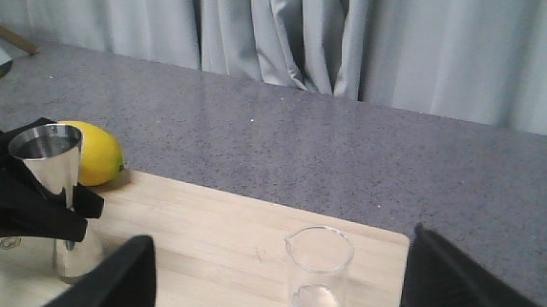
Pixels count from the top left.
- With col = 1 - int(2 * x / width), which index would the jigger get, column 0 or column 1?
= column 1
- Compared with the left side of the image, does the right side show more or less of the lemon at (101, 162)?
= less
- The jigger should sit in the middle of the final image. Trimming is not allowed, only adding canvas: which side, left or right?
= left
